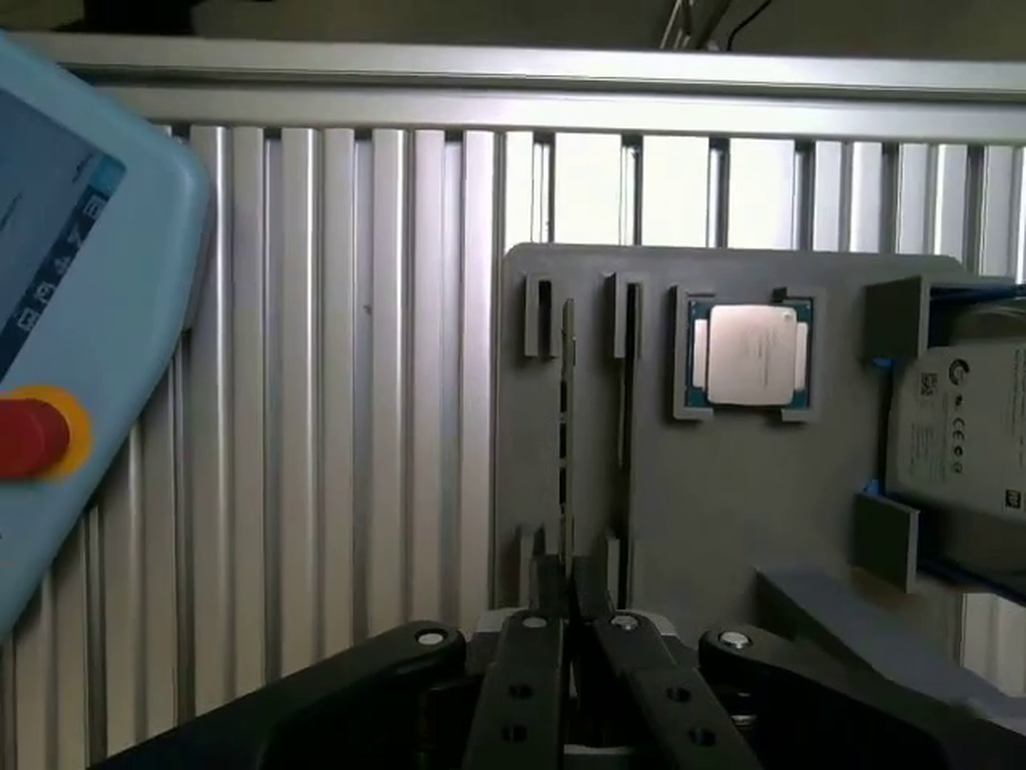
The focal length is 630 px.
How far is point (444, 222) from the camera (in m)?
0.29
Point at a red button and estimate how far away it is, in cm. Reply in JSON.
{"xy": [34, 429], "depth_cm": 22.5}
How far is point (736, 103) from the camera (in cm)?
28.5
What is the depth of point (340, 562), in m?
0.29
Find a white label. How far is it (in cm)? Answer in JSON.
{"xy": [956, 449], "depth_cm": 23.6}
